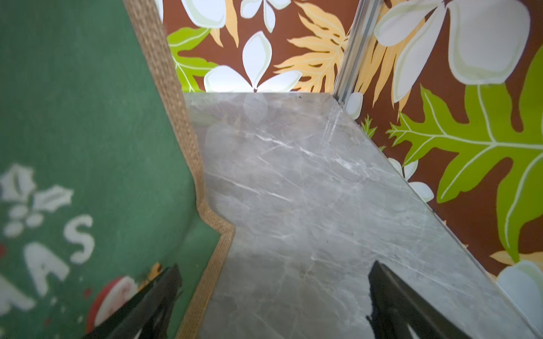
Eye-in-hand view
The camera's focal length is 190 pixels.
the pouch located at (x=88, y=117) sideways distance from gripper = Left by 75 millimeters.
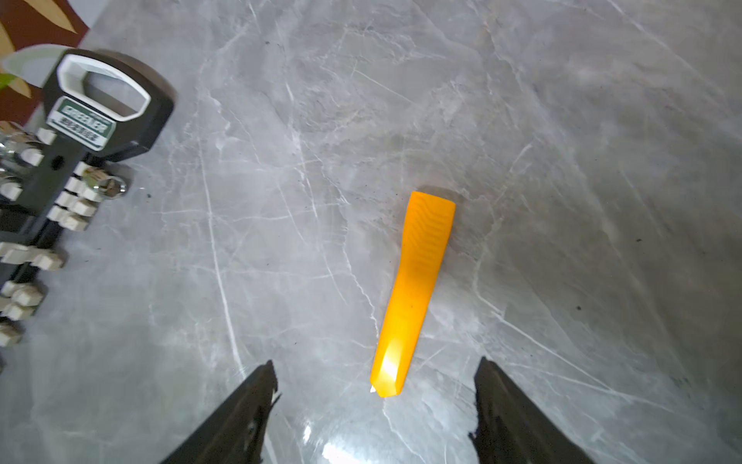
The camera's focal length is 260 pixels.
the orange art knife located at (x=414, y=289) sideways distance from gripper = Right by 31 millimeters.
